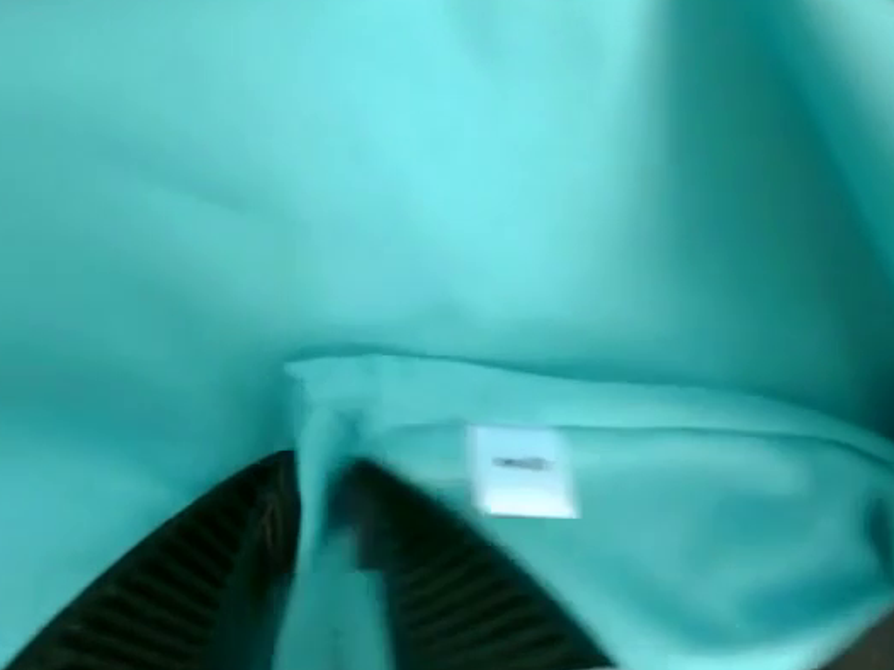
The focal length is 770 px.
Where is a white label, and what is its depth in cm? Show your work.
Location: (524, 473)
Edges: (471, 471), (570, 471)
Size in pixels = 570 − 471 = 99 px
Physical size ≈ 1.8 cm
Distance = focal length × physical size / size in pixels = 770 × 1.8 / 99 = 14.0 cm
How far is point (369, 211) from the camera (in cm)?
13.1
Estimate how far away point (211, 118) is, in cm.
12.3
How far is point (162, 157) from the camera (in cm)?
12.4
